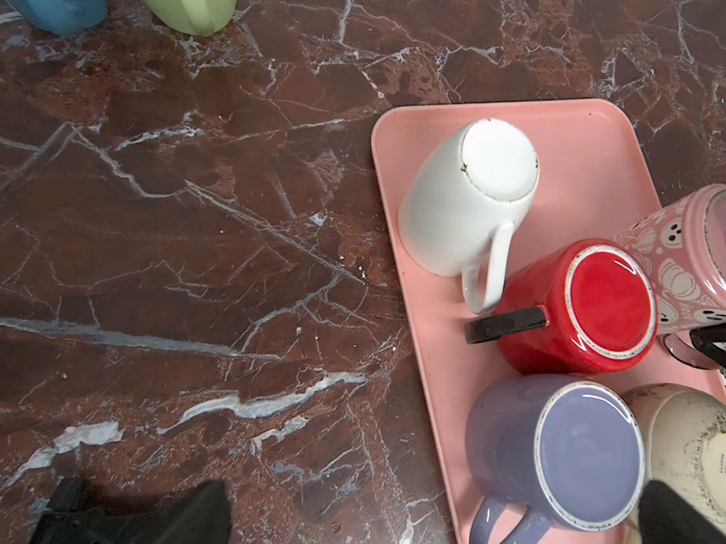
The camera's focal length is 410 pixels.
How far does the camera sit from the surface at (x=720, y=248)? approximately 21.9 cm
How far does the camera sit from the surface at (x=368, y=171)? approximately 33.8 cm
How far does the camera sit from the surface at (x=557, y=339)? approximately 23.8 cm
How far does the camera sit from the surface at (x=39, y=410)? approximately 27.4 cm
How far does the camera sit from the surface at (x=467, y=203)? approximately 23.5 cm
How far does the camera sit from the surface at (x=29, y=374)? approximately 27.8 cm
